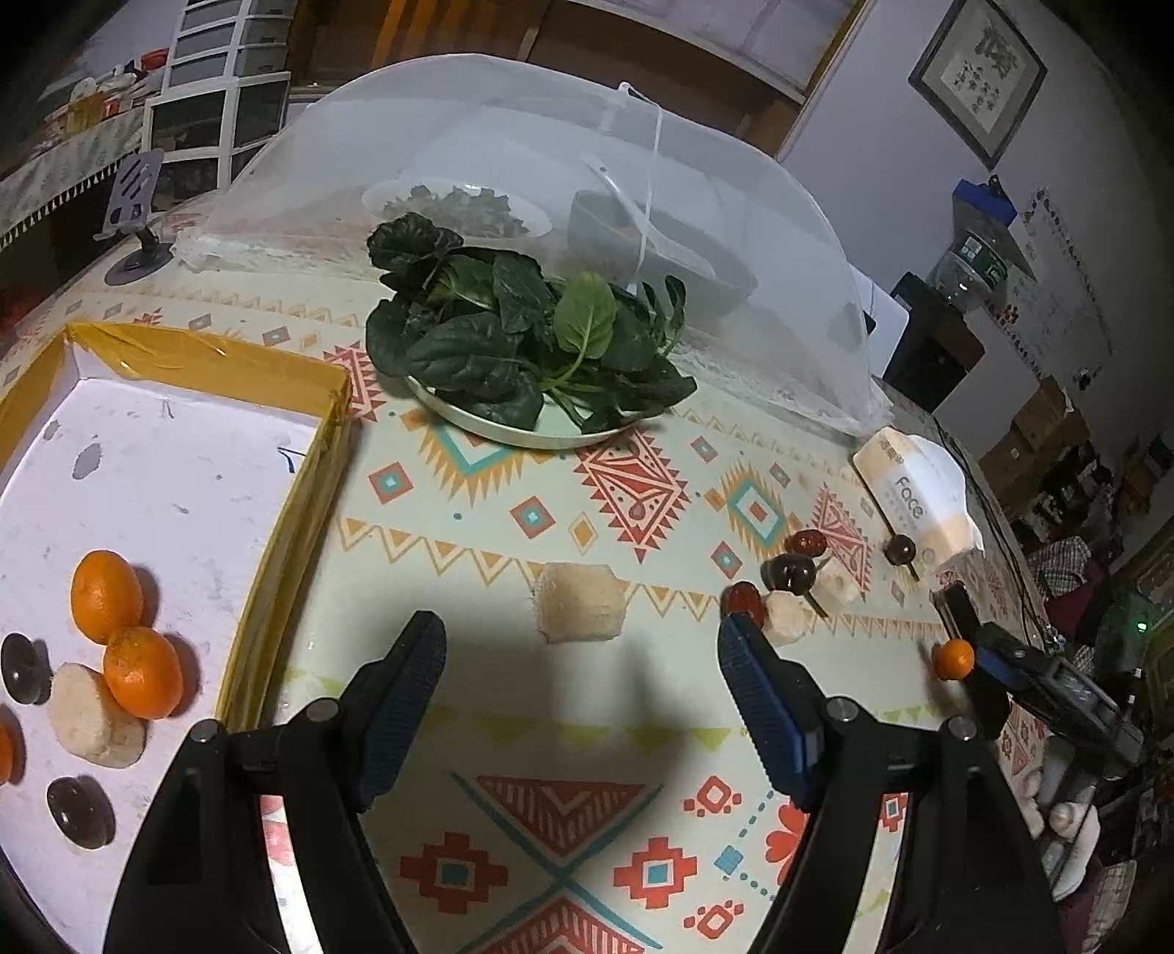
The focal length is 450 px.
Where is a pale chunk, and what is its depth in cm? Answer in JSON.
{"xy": [580, 604], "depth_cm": 16.7}
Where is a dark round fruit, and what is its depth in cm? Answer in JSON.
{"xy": [789, 571], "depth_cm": 23.6}
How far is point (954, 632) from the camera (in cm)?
29.2
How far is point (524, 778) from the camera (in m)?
0.146
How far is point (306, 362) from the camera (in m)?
0.171
